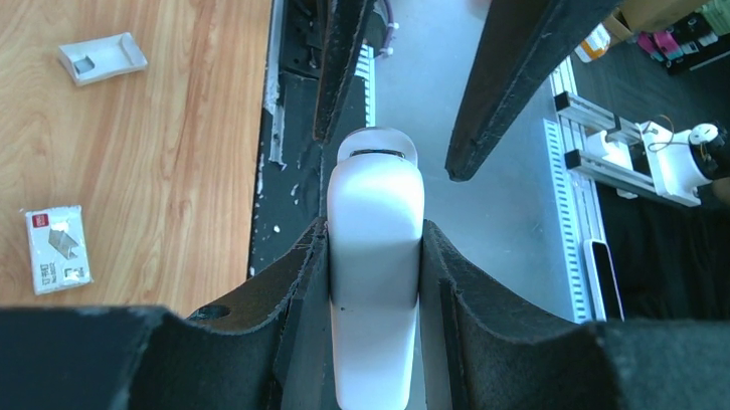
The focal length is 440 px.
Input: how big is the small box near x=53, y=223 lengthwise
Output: 5.4 cm
